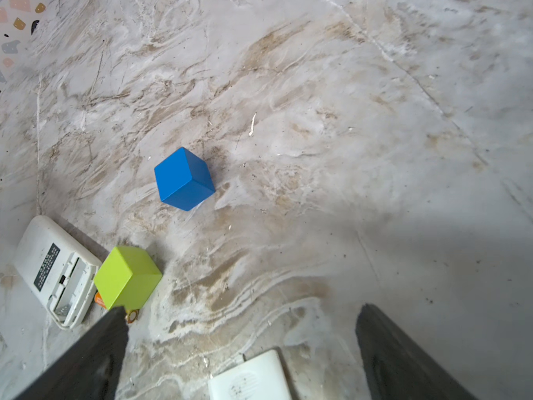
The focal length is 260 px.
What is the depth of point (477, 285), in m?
0.121
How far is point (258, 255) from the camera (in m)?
0.173
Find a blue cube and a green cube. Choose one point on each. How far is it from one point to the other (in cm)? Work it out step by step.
Blue cube: pixel (184, 179), depth ≈ 18.5 cm
Green cube: pixel (128, 281), depth ≈ 17.9 cm
Difference in the image plane ≈ 7.4 cm
Depth difference = 18.5 − 17.9 = 0.6 cm
Distance = √(difference in the image plane² + depth difference²) = √(7.4² + 0.6²) = 7.4 cm
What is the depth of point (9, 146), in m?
0.426
